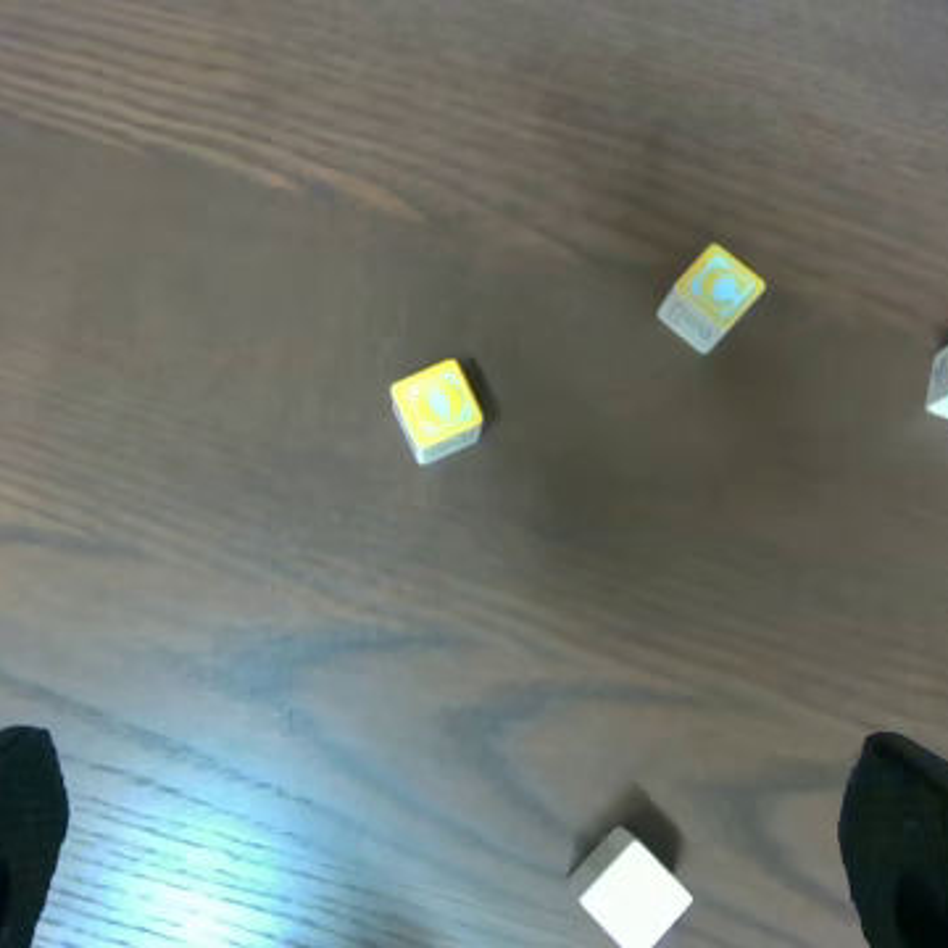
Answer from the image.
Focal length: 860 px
Is the block near (717, 290) on the gripper's right or left side?
(A) right (B) left
Answer: (A) right
depth from camera for the block near (717, 290)
(A) 0.723 meters (B) 0.362 meters
Answer: (B) 0.362 meters
